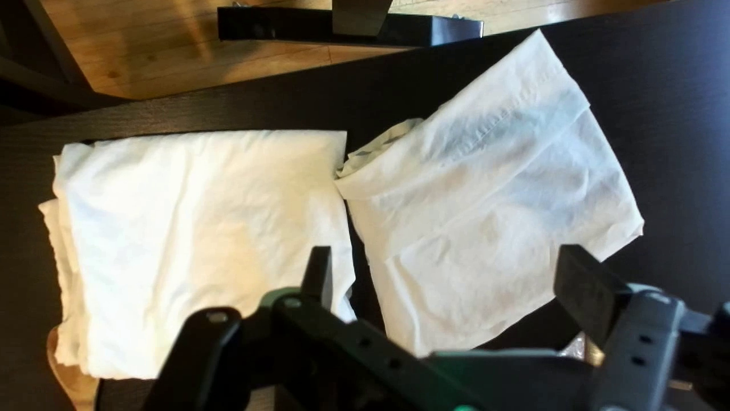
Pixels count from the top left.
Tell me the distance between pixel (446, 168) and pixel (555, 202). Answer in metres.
approximately 0.124 metres
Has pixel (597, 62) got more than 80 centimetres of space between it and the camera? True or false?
false
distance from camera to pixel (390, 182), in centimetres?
approximately 35.2 centimetres
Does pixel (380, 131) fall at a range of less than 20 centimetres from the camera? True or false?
false
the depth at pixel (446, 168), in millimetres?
approximately 355 millimetres
